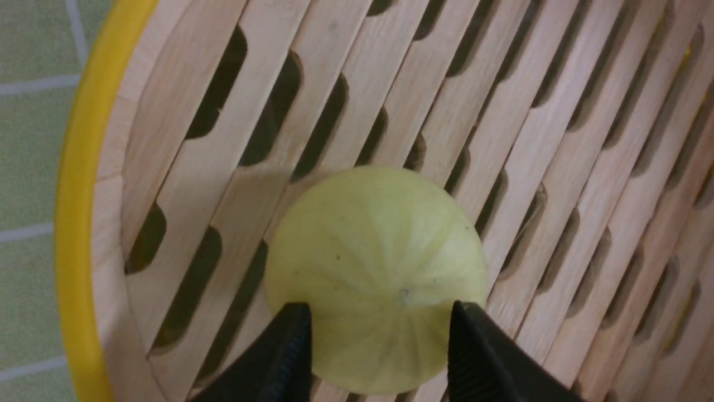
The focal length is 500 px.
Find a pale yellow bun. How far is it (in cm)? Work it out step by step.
Location: (376, 263)
Opposite edges: (316, 183), (441, 372)
Apparent span = sqrt((441 - 316)**2 + (372 - 183)**2) = 227 px
Real span ~ 5.5 cm
Depth = focal length * real span / apparent span = 500 * 5.5 / 227 = 12.1 cm
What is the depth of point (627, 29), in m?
0.160
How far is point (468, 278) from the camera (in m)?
0.121
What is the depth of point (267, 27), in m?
0.126
